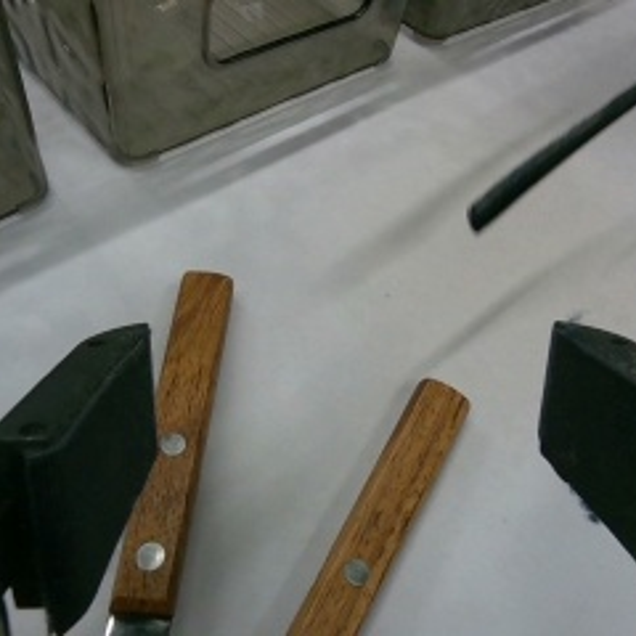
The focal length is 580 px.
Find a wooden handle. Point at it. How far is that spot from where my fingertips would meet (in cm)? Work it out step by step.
Where the fingertips would meet: at (353, 356), depth ≈ 11.4 cm
Wooden handle: at (409, 467), depth ≈ 15.2 cm
Ahead = object depth - fingertip depth = 15.2 - 11.4 = 3.8 cm
Right of the fingertips ≈ 1.8 cm
Down from the fingertips ≈ 3.2 cm
Total distance = sqrt(ahead^2 + right^2 + down^2) = sqrt(3.8^2 + 1.8^2 + 3.2^2) = 5.3 cm
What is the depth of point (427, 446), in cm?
15.7
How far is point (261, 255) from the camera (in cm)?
19.9
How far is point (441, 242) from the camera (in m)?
0.216
